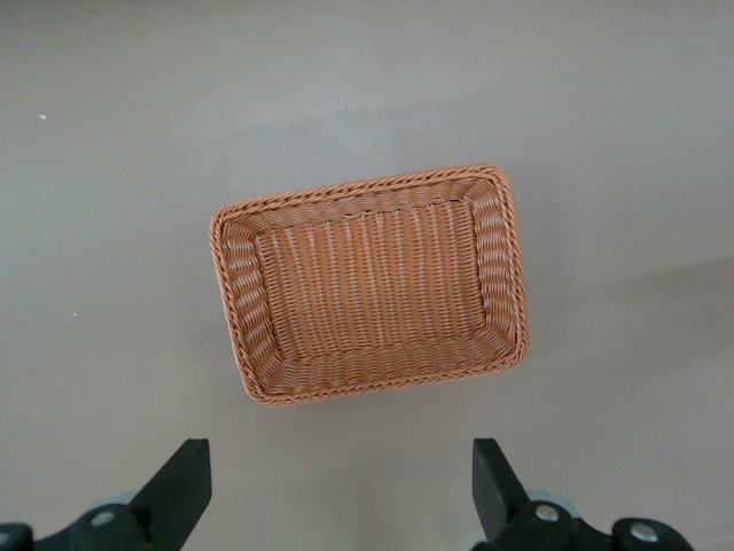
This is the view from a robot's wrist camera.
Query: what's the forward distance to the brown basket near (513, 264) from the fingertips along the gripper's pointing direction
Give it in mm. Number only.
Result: 345
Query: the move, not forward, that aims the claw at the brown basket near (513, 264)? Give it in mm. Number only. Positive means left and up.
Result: [-171, 50]
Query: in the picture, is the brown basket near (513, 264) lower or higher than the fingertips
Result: higher
